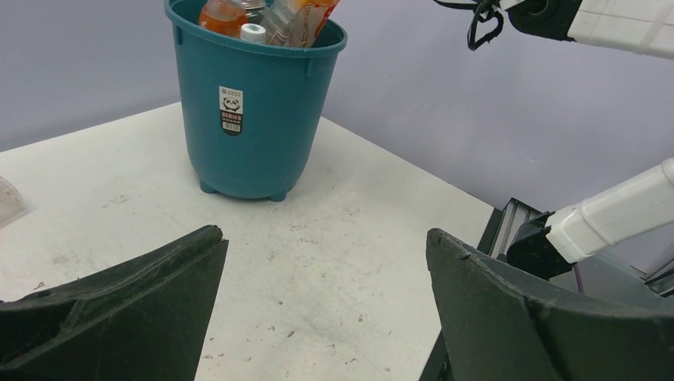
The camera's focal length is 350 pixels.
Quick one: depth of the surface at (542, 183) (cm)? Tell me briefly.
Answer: Depth: 72.1 cm.
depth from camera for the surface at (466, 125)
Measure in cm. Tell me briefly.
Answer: About 74.9 cm from the camera.
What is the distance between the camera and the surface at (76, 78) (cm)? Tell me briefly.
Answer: 58.8 cm or so.
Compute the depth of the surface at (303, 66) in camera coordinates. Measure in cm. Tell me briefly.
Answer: 42.1 cm.
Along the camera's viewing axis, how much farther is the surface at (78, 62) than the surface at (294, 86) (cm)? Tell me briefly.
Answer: Around 14.1 cm deeper.
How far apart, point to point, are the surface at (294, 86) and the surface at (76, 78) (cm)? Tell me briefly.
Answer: The distance is about 42.9 cm.
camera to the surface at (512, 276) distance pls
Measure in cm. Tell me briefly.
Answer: Roughly 9.0 cm.
